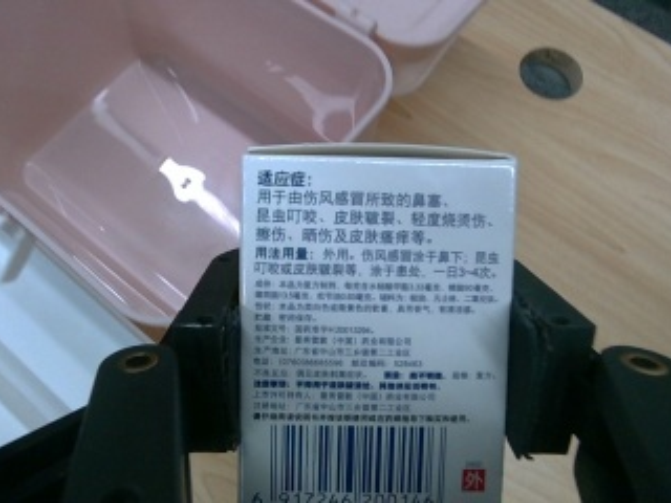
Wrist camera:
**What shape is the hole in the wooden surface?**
The hole in the wooden surface is round.

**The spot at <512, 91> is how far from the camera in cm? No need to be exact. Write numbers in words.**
Thirty-five centimetres.

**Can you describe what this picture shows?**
A black gripper holds a white box printed with Chinese text and a barcode above a light wooden surface, with pink plastic containers behind it.

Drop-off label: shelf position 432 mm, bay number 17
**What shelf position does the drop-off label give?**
432 mm

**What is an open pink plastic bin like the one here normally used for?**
It is normally used for storing and organising small items.

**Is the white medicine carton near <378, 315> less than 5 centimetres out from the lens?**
No.

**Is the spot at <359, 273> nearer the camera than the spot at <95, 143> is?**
Yes.

